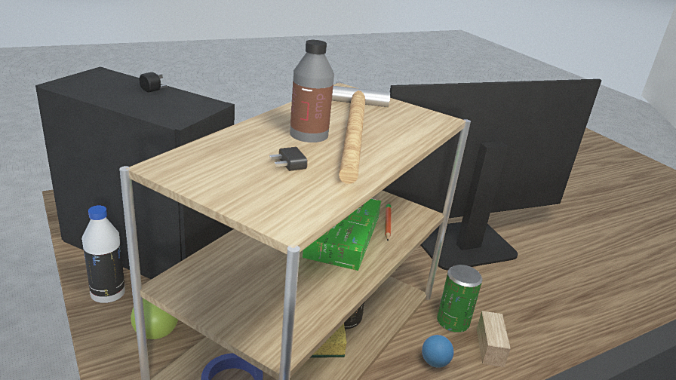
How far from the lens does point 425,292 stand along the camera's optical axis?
3.850ft

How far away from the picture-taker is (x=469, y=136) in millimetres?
1207

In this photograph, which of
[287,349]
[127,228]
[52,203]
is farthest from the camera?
[52,203]

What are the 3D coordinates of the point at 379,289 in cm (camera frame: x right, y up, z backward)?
(8.6, -20.9, -117.4)

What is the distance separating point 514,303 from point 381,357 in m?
0.352

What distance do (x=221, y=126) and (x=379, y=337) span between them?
0.497 metres

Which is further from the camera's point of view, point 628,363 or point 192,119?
point 192,119

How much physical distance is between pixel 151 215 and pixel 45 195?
48.8 centimetres

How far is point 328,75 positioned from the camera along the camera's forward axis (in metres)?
0.805

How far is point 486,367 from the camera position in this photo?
102.7 centimetres

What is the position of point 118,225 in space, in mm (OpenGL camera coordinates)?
(-442, -70, -1125)

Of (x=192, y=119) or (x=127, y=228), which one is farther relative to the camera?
(x=192, y=119)

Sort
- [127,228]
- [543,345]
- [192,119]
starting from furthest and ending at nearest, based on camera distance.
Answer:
[543,345] > [192,119] > [127,228]

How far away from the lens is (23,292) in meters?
2.069

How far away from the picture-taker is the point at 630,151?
2021 mm

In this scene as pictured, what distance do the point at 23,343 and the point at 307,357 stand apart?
5.032 feet

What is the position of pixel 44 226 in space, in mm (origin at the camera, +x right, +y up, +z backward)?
(-1278, -160, -2443)

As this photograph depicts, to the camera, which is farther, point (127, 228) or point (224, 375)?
point (224, 375)

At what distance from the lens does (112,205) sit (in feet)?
3.631

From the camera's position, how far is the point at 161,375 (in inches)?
36.37

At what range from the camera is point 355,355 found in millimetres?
1005

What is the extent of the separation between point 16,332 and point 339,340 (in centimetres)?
144.3

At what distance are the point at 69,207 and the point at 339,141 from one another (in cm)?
65.4
